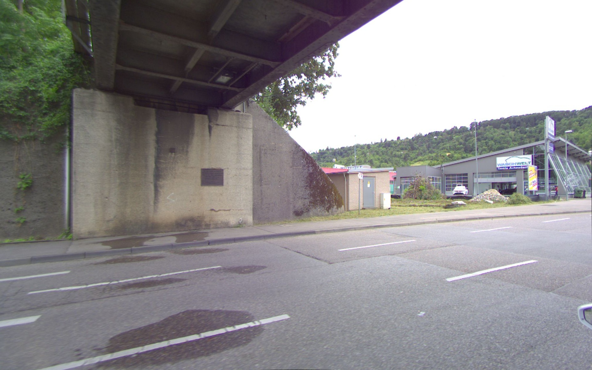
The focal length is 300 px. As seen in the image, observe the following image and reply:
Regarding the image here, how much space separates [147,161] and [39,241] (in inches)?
140

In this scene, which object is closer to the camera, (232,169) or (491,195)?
(232,169)

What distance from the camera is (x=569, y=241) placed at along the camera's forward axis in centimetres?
825

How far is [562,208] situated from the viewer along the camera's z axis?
18314mm

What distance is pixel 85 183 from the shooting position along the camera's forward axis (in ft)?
30.3

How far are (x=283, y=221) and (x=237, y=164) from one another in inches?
111

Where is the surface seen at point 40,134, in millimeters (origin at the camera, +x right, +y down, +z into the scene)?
(-7866, -1533, 9271)

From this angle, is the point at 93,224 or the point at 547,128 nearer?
the point at 93,224

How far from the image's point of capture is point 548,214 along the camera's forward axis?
641 inches

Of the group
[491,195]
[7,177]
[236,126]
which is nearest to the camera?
[7,177]

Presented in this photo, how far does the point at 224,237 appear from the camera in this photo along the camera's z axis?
367 inches

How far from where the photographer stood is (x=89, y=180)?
9.27m

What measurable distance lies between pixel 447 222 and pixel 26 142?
15506 millimetres

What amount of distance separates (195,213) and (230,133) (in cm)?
318

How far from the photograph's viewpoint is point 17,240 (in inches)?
314

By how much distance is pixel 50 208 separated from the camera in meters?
9.22

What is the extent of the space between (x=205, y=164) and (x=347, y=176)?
41.4 feet

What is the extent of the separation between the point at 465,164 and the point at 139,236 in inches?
2506

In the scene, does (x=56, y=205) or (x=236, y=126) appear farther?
(x=236, y=126)

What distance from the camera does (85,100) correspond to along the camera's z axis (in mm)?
9199

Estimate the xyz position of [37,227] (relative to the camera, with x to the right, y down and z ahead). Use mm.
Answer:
(-7716, 1143, 8980)

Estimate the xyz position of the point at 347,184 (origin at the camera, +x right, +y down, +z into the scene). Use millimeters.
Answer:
(3483, -157, 21709)

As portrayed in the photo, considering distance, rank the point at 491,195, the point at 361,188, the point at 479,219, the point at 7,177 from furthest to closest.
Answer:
the point at 491,195 → the point at 361,188 → the point at 479,219 → the point at 7,177
